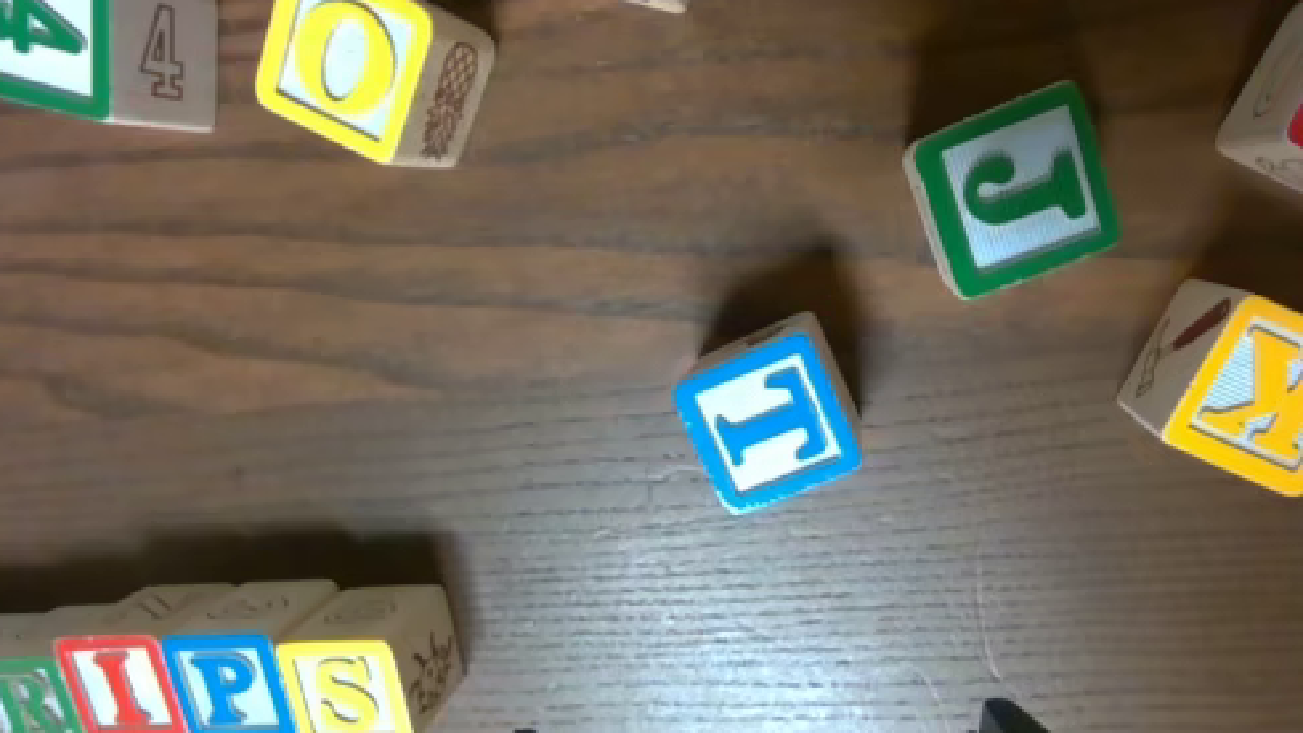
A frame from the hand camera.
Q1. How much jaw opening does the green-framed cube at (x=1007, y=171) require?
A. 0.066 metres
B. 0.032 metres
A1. B

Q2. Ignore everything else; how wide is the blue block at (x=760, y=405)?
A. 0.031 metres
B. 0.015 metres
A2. A

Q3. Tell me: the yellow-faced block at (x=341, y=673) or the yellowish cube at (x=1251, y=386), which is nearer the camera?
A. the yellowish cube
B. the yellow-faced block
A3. A

